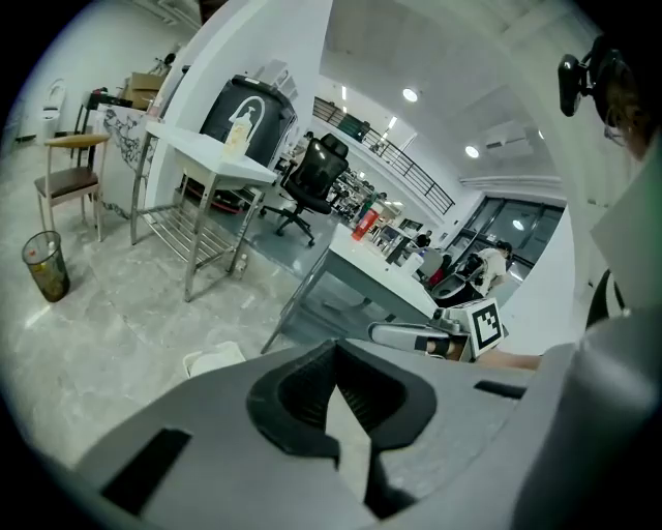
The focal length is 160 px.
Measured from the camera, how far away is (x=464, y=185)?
16.779 ft

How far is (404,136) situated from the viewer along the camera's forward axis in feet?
16.271

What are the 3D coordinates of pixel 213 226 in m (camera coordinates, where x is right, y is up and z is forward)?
(-0.880, 0.268, 0.980)

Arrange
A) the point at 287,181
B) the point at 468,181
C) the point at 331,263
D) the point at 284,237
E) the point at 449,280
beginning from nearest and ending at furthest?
the point at 331,263
the point at 287,181
the point at 284,237
the point at 449,280
the point at 468,181

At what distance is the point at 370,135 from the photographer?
16.932ft

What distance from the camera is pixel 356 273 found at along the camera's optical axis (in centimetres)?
54.8

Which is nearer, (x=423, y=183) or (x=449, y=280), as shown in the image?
(x=449, y=280)

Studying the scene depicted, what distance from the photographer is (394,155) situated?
5311mm

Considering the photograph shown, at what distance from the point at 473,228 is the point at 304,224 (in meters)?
6.193

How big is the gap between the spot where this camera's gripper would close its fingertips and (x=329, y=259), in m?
0.435

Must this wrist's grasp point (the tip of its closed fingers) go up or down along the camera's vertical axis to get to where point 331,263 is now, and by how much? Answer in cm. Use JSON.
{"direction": "up", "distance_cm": 5.0}

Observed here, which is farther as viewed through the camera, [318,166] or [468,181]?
[468,181]

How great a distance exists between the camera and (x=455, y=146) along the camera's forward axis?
408.3 cm

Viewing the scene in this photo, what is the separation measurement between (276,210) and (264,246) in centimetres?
65.1

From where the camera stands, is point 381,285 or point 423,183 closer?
point 381,285

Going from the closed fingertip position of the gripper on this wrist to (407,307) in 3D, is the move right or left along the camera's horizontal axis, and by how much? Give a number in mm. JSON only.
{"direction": "right", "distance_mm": 289}

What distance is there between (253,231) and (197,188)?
618 millimetres

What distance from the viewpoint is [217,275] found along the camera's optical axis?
1009mm

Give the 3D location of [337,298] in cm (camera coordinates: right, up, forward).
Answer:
(2.9, -21.3, 90.4)

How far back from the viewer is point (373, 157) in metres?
5.231

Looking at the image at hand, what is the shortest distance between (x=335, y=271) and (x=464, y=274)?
203.9 centimetres

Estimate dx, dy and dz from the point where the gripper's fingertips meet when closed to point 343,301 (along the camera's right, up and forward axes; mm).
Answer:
(57, -178, 795)

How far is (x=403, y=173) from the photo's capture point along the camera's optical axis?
547.6 cm

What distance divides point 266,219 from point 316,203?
54.9cm

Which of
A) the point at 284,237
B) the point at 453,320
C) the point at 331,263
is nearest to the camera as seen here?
the point at 453,320

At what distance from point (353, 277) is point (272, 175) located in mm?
760

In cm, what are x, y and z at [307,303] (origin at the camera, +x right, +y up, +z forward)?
(-12.7, -20.9, 77.1)
